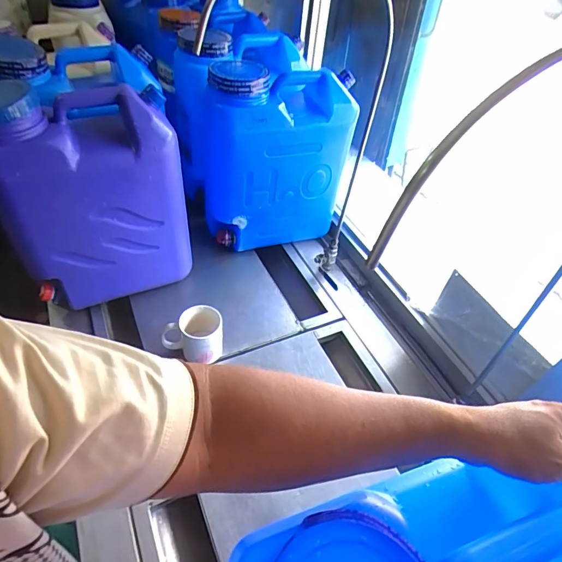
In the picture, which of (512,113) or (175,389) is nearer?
(175,389)

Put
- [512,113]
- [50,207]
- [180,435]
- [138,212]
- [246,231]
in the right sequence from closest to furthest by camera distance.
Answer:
[180,435], [50,207], [138,212], [246,231], [512,113]

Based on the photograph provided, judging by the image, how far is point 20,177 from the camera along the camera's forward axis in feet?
2.18

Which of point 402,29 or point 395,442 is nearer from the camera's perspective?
point 395,442

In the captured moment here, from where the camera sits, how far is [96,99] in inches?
29.18

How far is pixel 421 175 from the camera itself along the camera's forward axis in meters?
0.26

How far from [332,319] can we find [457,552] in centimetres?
65.3

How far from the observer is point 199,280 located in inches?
39.97

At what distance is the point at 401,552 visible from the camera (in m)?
0.28

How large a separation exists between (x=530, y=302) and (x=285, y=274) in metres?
1.21

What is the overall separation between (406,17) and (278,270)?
0.78 meters

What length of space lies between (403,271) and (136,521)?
1.72 m

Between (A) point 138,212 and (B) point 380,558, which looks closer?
(B) point 380,558

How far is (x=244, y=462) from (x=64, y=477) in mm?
128

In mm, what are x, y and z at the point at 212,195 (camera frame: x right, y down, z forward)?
(-180, -225, 1077)

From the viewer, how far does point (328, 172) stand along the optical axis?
932mm

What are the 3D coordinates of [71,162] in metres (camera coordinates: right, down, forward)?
(-0.353, -0.199, 0.690)

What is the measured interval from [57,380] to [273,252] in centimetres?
90.6

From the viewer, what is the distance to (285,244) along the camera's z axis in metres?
1.10

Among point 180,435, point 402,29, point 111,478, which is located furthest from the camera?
point 402,29

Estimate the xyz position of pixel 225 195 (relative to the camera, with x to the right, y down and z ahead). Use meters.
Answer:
(-0.140, -0.215, 1.022)

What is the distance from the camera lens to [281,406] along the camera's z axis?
304 millimetres

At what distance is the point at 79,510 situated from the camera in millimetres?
240
